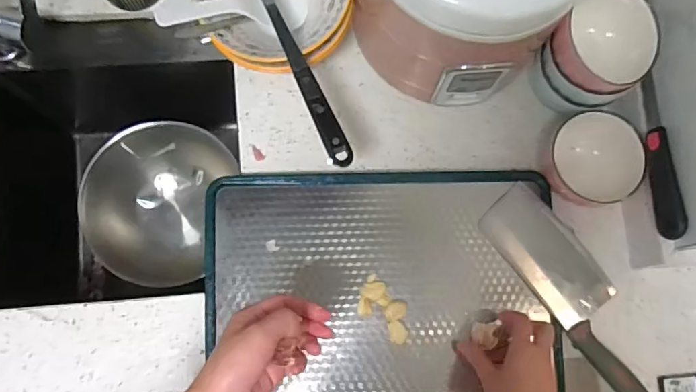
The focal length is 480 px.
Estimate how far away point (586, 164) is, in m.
0.562
